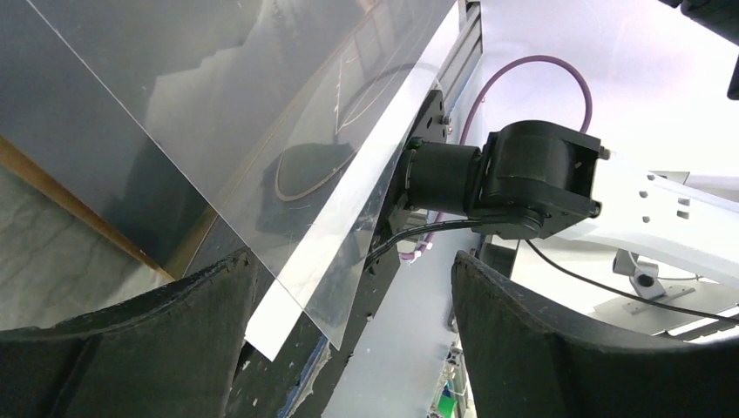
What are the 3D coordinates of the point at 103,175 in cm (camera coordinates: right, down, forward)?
(-9.2, -1.2, 12.9)

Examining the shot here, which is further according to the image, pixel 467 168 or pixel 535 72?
pixel 535 72

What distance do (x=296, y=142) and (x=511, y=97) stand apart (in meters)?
0.463

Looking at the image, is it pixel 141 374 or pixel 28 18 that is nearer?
pixel 141 374

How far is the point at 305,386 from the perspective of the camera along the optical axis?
0.262 meters

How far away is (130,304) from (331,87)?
0.184 m

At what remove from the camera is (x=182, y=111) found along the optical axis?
0.151m

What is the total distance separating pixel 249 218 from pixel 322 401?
0.171 meters

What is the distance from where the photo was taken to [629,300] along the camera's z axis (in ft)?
2.356

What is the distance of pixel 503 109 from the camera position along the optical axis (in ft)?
1.949

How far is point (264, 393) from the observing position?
0.229 meters

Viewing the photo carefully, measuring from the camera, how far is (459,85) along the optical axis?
18.51 inches

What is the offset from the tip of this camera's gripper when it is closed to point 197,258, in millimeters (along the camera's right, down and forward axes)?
(-71, 4, 20)

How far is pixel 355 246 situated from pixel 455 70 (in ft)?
0.891

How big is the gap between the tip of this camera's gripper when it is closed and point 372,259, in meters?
0.170

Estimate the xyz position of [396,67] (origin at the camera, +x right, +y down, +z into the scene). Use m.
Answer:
(0.023, -0.119, 0.311)

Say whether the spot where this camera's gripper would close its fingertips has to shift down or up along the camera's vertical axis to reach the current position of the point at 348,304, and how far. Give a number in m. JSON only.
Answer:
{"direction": "down", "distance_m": 0.057}

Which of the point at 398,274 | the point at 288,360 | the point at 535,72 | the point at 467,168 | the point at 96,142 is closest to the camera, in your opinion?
the point at 96,142

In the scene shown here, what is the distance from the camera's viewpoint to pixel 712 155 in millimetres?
510

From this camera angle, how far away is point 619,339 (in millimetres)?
64

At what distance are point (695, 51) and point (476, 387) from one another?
536 millimetres

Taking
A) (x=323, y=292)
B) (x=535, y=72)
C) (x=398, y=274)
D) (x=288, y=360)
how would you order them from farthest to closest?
(x=535, y=72) > (x=398, y=274) > (x=323, y=292) > (x=288, y=360)

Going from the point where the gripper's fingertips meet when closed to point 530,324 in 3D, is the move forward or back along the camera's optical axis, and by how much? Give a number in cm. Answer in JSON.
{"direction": "back", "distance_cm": 7.2}

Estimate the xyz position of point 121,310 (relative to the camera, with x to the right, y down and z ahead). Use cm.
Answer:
(-5.5, 2.2, 8.4)

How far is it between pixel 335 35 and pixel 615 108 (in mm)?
469

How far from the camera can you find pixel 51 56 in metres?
0.111

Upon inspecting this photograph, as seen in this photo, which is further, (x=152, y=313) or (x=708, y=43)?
(x=708, y=43)
